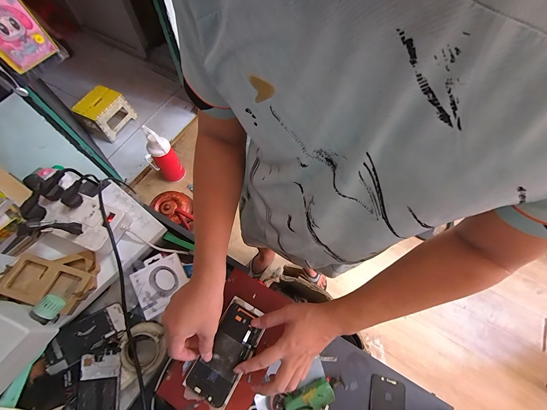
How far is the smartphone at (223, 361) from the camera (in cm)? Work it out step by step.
Edges: (253, 307), (202, 398)
Real span across the view ≈ 18.2 cm
Apparent span = √((253 − 202)² + (398 − 307)²) = 104 px
Focal length ≈ 240 px
Distance = focal length × real span ÷ apparent span = 240 × 18.2 ÷ 104 = 42.0 cm
